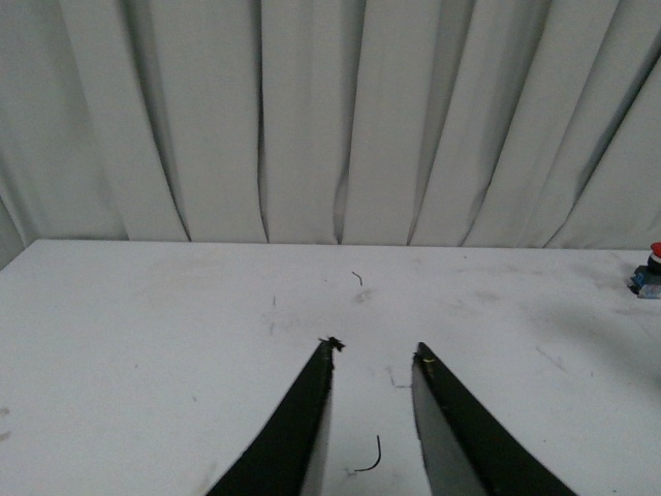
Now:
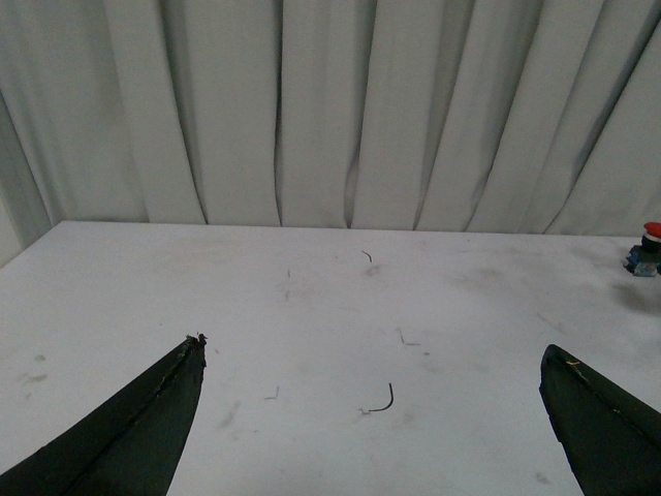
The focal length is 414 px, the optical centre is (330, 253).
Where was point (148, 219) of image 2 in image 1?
[127, 236]
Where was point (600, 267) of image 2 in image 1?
[603, 287]
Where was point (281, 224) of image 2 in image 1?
[267, 241]
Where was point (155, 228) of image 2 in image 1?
[134, 246]
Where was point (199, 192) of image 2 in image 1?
[179, 209]
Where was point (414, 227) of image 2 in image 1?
[408, 243]
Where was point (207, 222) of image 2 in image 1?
[189, 239]
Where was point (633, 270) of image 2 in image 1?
[638, 291]
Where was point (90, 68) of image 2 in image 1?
[51, 82]
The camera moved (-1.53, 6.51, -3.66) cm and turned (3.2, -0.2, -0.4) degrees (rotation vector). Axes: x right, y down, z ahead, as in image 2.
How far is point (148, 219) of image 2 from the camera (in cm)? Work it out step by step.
Same point in image 1: (127, 236)
Lens distortion: small
With the camera's turn undone = (127, 236) rotated by (-3.2, 0.2, 0.4) degrees = (129, 258)
Shift in y = 258 - 219 = 39 px
Pixels from centre = 258 - 253 = 5 px
Depth = (focal length * move down - pixels from centre * move ahead) / shift = (414 * 6.51 - 5 * (-3.66)) / 39 = (2695.14 - (-18.3)) / 39 = 2713.44 / 39 = 69.6 cm
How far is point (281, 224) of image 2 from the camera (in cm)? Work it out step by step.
Same point in image 1: (267, 241)
Lens distortion: small
With the camera's turn undone = (267, 241) rotated by (-3.2, 0.2, 0.4) degrees = (268, 264)
Shift in y = 264 - 224 = 40 px
Pixels from centre = 264 - 253 = 11 px
Depth = (focal length * move down - pixels from centre * move ahead) / shift = (414 * 6.51 - 11 * (-3.66)) / 40 = (2695.14 - (-40.26)) / 40 = 2735.4 / 40 = 68.4 cm
